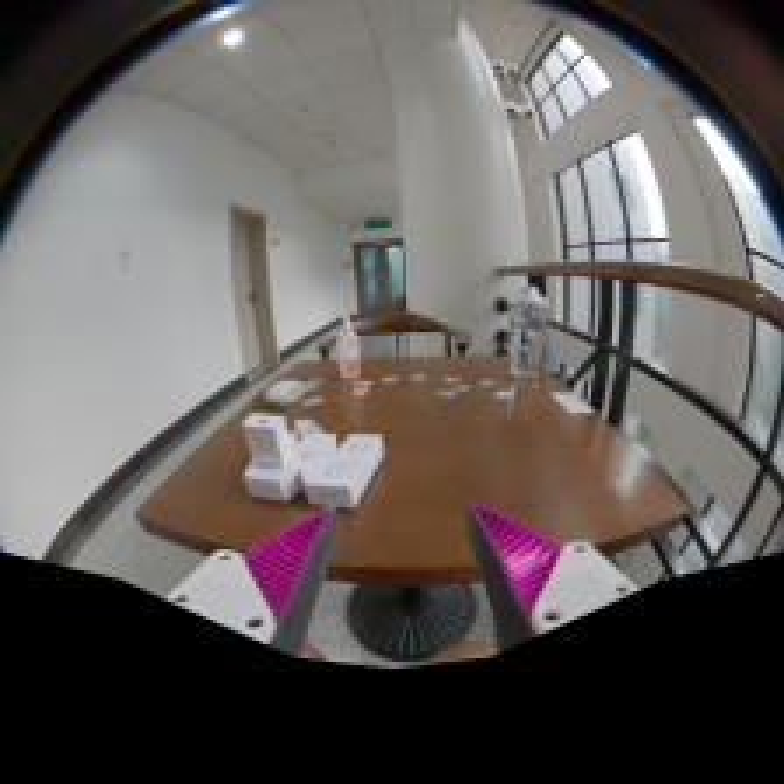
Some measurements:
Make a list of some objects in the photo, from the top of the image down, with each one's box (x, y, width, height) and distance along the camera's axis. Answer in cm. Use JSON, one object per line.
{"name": "clear plastic bottle", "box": [511, 287, 39, 95], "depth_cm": 57.7}
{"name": "brown wooden chair", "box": [315, 312, 157, 48], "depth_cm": 140.6}
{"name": "white plastic bottle", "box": [336, 315, 24, 63], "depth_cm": 69.1}
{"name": "small paper piece", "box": [553, 392, 42, 21], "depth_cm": 52.5}
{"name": "white box", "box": [242, 413, 52, 56], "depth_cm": 31.5}
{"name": "white box", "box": [301, 434, 84, 74], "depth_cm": 30.1}
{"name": "white box", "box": [294, 434, 42, 35], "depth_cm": 36.2}
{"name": "white box", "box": [242, 455, 59, 49], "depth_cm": 30.7}
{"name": "white box", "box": [532, 542, 105, 92], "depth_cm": 6.7}
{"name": "white box", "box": [168, 550, 108, 94], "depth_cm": 6.8}

